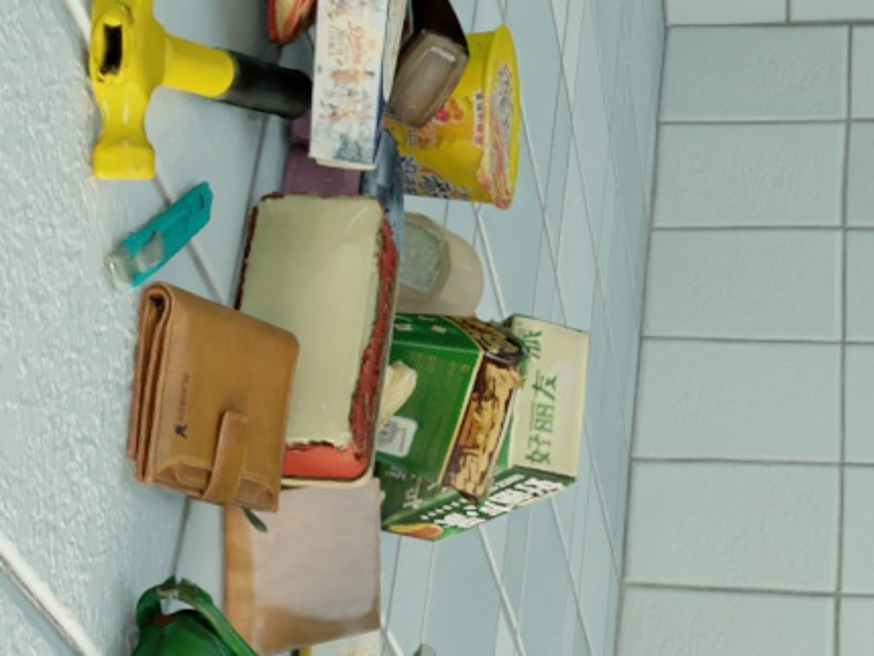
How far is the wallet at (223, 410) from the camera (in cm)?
100.3
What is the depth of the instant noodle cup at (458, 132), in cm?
139.9
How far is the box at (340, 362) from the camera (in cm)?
111.5
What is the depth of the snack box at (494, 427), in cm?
137.6
